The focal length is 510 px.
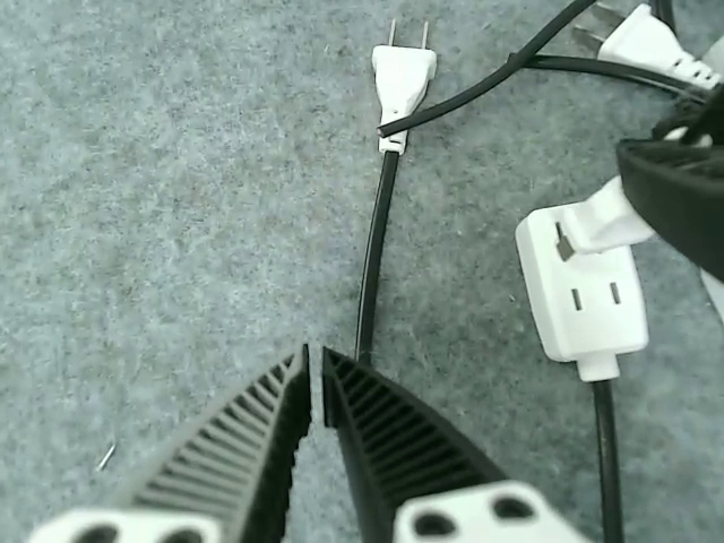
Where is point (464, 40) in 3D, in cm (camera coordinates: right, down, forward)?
(4.1, -9.2, 20.3)

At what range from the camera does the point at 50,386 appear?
0.186 m

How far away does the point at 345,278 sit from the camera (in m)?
0.185

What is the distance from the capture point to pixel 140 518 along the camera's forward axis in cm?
7.0

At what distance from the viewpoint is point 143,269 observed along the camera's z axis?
0.192m

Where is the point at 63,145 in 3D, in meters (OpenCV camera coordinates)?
(-0.119, -0.051, 0.206)

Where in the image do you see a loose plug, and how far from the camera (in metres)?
[404, 78], 0.188 metres

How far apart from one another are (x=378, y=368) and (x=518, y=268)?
0.061 metres

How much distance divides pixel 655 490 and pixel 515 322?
6.7cm

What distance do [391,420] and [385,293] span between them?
90 mm

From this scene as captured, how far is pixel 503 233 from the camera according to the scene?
18.4cm

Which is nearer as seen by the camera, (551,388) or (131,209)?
(551,388)

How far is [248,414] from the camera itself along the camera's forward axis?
0.318 ft

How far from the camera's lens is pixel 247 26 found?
8.34 inches

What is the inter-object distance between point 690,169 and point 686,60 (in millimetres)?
111

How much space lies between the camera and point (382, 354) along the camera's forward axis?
0.586 feet

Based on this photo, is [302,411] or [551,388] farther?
[551,388]
